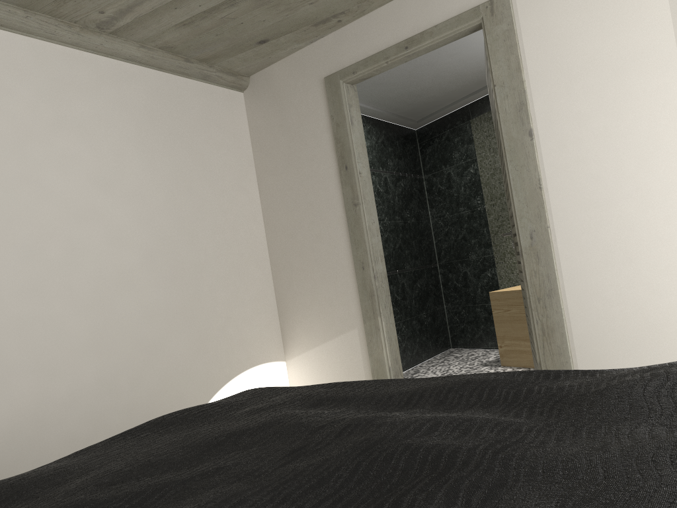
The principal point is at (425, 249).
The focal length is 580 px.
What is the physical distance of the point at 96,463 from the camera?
50.7 inches

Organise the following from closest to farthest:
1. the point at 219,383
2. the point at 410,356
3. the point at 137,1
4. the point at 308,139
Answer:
the point at 137,1, the point at 219,383, the point at 308,139, the point at 410,356

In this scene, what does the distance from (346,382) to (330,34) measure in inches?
117

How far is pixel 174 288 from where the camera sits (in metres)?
3.77

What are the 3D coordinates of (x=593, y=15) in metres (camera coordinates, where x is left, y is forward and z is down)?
(-0.87, 3.00, -1.21)

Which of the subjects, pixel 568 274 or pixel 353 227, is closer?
pixel 568 274

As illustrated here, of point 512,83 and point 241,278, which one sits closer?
point 512,83

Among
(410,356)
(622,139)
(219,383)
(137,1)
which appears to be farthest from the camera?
(410,356)

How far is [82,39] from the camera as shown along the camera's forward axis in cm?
338

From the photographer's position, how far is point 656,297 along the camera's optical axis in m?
2.93

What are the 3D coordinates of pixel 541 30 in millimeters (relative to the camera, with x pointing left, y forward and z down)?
(-628, 3120, -1185)

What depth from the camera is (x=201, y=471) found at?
1.09 metres

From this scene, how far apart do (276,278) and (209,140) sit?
1155 millimetres

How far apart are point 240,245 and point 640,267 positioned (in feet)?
9.37

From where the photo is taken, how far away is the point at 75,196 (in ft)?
10.8

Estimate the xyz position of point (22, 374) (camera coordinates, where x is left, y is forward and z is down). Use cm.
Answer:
(202, 289, 63)

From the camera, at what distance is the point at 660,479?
74 cm

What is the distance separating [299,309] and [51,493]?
3.33 m

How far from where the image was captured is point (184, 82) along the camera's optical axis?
4110mm

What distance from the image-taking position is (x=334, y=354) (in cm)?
424

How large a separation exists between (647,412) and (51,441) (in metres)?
3.10

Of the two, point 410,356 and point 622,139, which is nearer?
point 622,139

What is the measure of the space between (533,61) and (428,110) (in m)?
3.55
